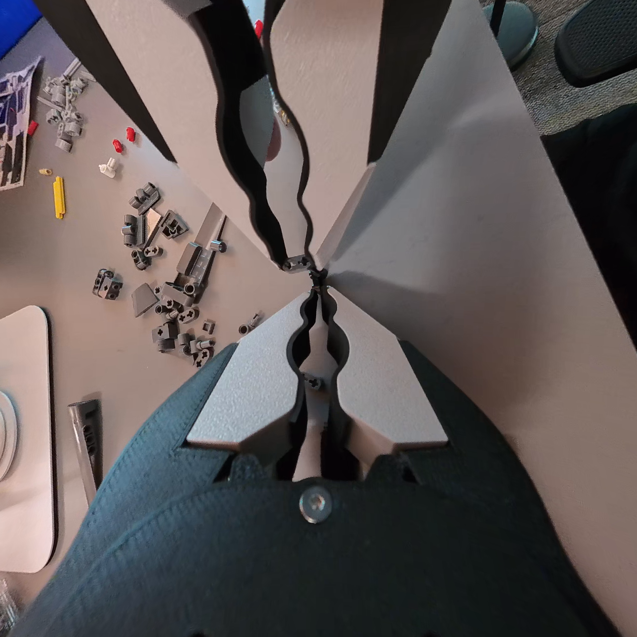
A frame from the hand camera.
How far away does the spot at [73, 117] sit from the point where this was shot? -> approx. 25.9cm
Is the spot at [509, 78] more than 5.6cm from where the picture was taken? Write 1 for yes and 0 for no. -> 1
What's the depth to the spot at [481, 443]? -> approx. 6.3cm
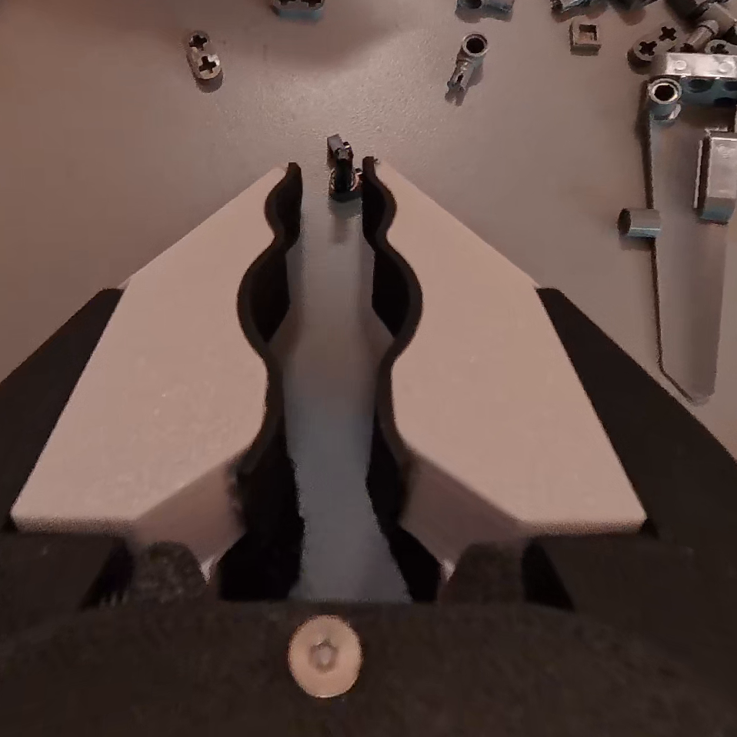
How far away does the spot at [564, 208] sit from the point where this was shot? -> approx. 16.2cm
Is the spot at [263, 265] more than 4.1cm from where the picture was taken? Write 1 for yes and 0 for no. -> 1
What's the depth to the spot at [674, 535]? -> approx. 7.0cm
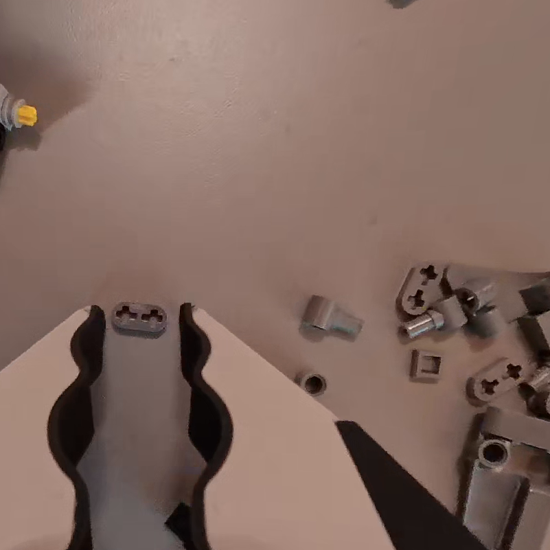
How far away does the spot at [428, 40] sit from the point where this was shot? -> approx. 17.7cm
Is the spot at [233, 309] more than 30cm from where the picture was taken? Write 1 for yes and 0 for no. -> 0
What's the depth to the spot at [358, 255]? -> approx. 16.8cm
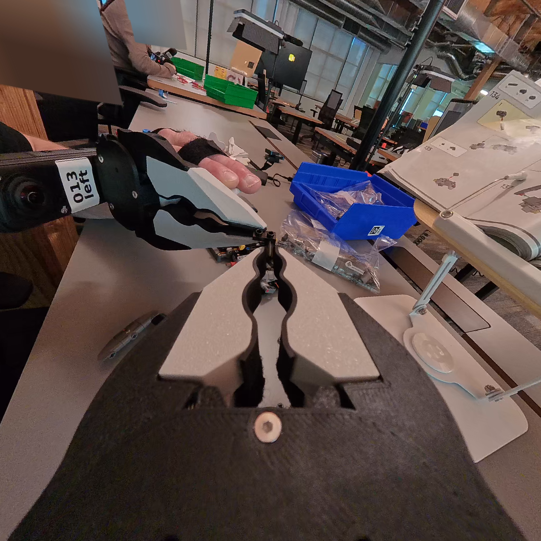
How far away does the spot at [228, 257] sit from the point where this was shot? -> approx. 37.5cm
Is the spot at [514, 190] more than 50cm from where the picture was taken? Write 1 for yes and 0 for no. -> 0
What's the depth to the spot at [279, 239]? -> approx. 46.3cm
